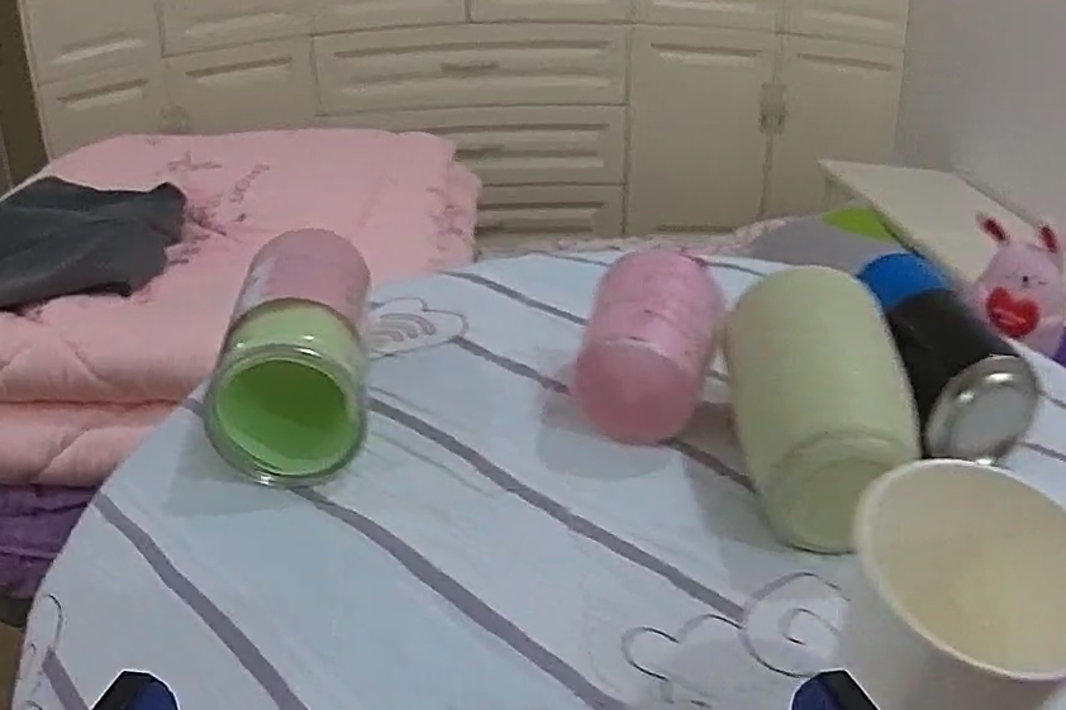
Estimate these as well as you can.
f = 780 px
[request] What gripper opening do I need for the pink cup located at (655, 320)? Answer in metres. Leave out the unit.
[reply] 0.055
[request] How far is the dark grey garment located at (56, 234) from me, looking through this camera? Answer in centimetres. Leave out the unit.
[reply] 91.1
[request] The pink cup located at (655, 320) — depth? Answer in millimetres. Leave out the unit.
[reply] 321
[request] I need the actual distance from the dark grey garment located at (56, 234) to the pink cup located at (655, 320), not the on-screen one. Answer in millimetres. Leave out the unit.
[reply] 907
